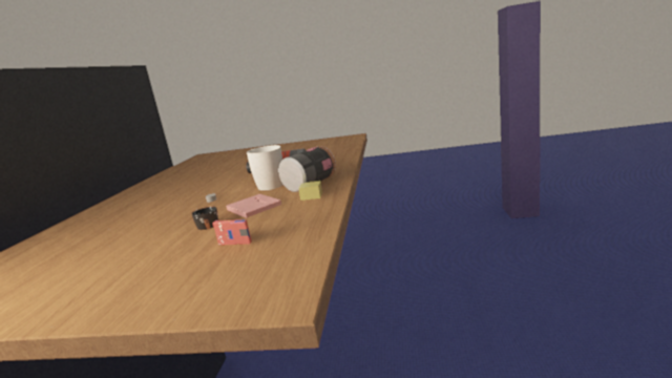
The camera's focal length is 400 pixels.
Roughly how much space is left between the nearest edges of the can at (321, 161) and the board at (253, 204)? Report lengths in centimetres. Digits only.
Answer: 5.0
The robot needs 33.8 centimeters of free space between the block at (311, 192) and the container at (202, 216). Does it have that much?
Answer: no
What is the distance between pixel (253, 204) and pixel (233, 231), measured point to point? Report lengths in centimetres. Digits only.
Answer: 16.5
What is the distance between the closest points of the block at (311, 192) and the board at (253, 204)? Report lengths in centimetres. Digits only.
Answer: 3.8
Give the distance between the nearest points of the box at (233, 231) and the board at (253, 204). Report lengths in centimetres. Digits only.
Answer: 10.4
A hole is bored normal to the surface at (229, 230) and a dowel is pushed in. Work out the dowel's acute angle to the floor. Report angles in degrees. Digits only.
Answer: 0
